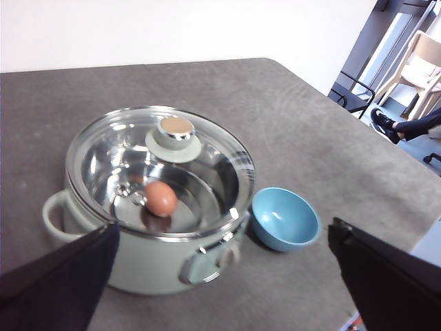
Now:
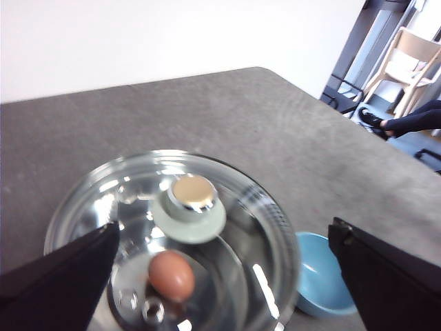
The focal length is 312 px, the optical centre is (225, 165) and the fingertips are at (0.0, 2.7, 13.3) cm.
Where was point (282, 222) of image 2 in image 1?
[250, 166]
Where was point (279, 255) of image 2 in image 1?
[243, 187]
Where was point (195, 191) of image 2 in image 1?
[178, 127]
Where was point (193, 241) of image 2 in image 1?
[174, 161]
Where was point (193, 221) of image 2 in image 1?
[175, 148]
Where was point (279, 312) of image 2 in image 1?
[238, 215]
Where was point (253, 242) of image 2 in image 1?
[227, 182]
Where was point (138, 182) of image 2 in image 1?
[140, 128]
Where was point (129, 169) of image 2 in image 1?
[134, 118]
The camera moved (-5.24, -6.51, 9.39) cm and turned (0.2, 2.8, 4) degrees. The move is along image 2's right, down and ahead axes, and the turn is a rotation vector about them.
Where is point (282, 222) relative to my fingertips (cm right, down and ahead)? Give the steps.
Same point in image 1: (250, 166)
Lens distortion: small
Corrected for the turn = (250, 166) rotated by (-0.2, -2.8, -4) degrees = (235, 166)
Shift in y = 166 - 222 = -56 px
Pixels from centre = 166 - 165 = 1 px
Depth = (focal length · move down - pixels from centre · move ahead) / shift = (312 · (-6.51) - 1 · 9.39) / (-56) = (-2031.12 - 9.39) / (-56) = -2040.51 / (-56) = 36.4 cm
Right of the camera = (x - centre x) · depth / focal length = (282 - 225) · 36.4 / 312 = 6.6 cm
Down from the camera = (y - centre y) · depth / focal length = (222 - 165) · 36.4 / 312 = 6.6 cm
From the fingertips = (right, down, depth) - fingertips = (6.6, 6.6, 36.4) - (0.0, 2.7, 13.3) = (6.6, 3.9, 23.1) cm
Between the fingers? no
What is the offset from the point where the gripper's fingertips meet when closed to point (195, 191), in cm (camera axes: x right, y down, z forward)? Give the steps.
Same point in image 1: (178, 127)
Lens distortion: small
Corrected for the turn = (178, 127) rotated by (-0.2, -2.8, -4) degrees = (160, 132)
Shift in y = 132 - 191 = -59 px
Pixels from centre = 132 - 165 = -33 px
Depth = (focal length · move down - pixels from centre · move ahead) / shift = (312 · (-6.51) - (-33) · 9.39) / (-59) = (-2031.12 - (-309.87)) / (-59) = -1721.25 / (-59) = 29.2 cm
Right of the camera = (x - centre x) · depth / focal length = (195 - 225) · 29.2 / 312 = -2.8 cm
Down from the camera = (y - centre y) · depth / focal length = (191 - 165) · 29.2 / 312 = 2.4 cm
From the fingertips = (right, down, depth) - fingertips = (-2.8, 2.4, 29.2) - (0.0, 2.7, 13.3) = (-2.8, -0.3, 15.9) cm
Between the fingers? no
